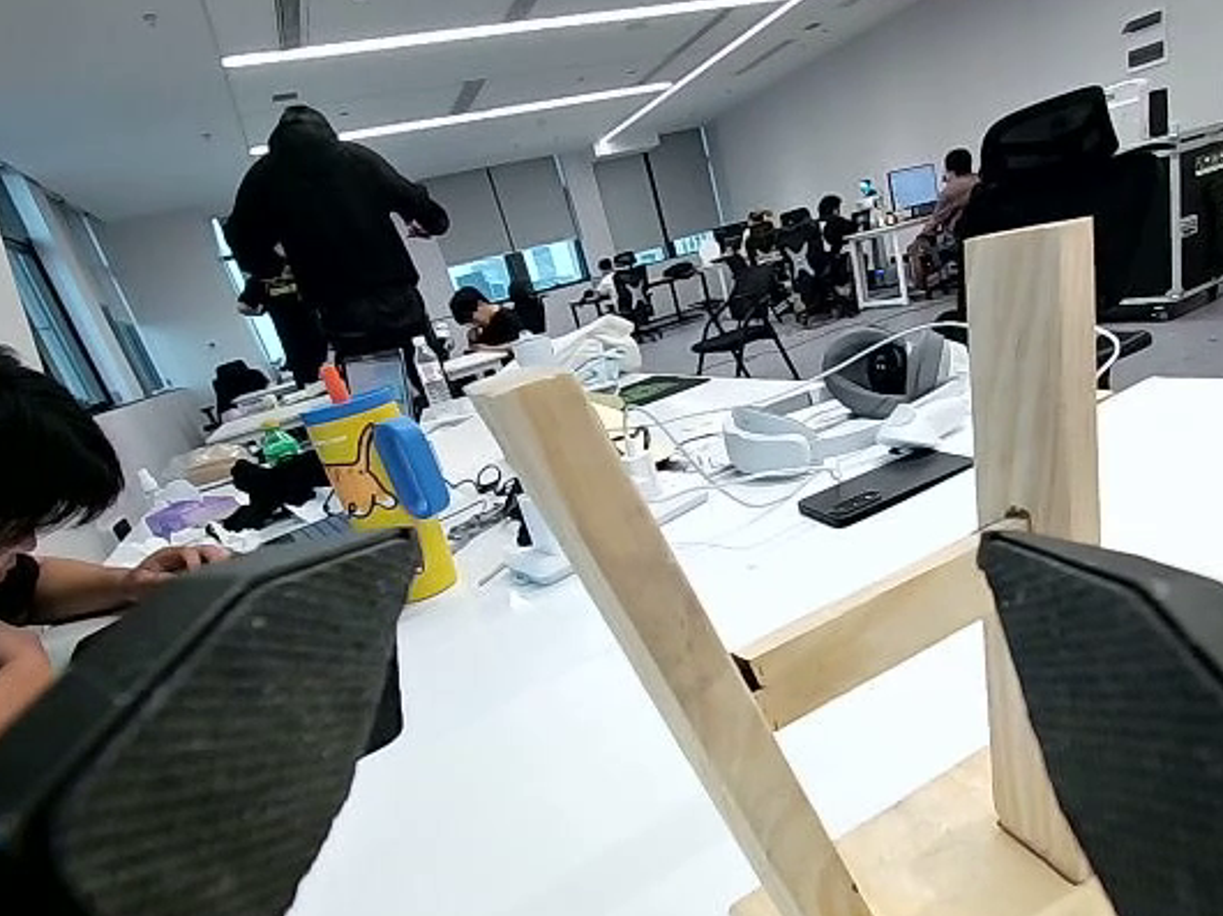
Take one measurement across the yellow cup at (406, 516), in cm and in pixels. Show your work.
Real size ≈ 20.6 cm
Opposite edges: (348, 400), (443, 590)
Apparent size = √((443 - 348)² + (590 - 400)²) = 212 px
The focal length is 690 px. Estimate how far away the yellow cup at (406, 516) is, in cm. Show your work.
Depth = focal length × real size / apparent size = 690 × 20.6 / 212 = 67.0 cm
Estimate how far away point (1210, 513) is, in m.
0.475
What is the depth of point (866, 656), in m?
0.213
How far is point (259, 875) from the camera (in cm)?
6.4
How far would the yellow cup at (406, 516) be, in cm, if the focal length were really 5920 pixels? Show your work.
Depth = focal length × real size / apparent size = 5920 × 20.6 / 212 = 575.2 cm
